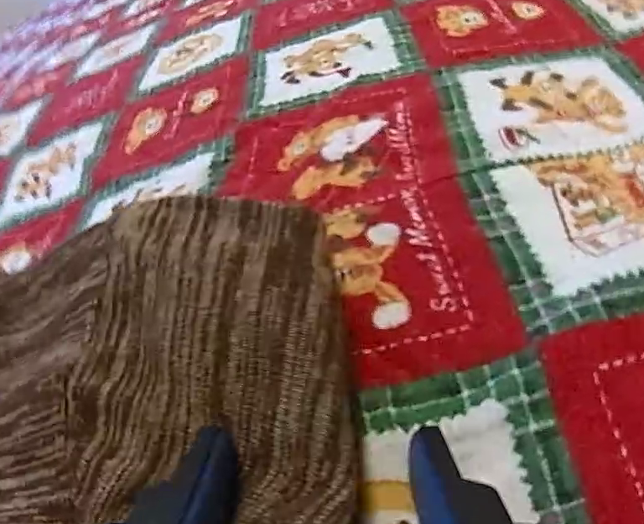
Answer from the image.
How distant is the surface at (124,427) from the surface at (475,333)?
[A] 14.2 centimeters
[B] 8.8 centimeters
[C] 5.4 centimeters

[B]

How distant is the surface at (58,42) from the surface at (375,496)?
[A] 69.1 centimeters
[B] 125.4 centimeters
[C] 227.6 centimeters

[A]

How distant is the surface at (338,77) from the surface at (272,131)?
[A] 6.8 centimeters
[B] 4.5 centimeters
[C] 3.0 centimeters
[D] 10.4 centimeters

[B]

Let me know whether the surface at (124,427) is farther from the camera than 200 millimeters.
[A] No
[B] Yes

[A]

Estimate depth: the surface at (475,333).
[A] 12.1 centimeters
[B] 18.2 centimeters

[A]

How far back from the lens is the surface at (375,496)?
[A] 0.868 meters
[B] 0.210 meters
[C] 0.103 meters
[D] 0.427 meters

[C]

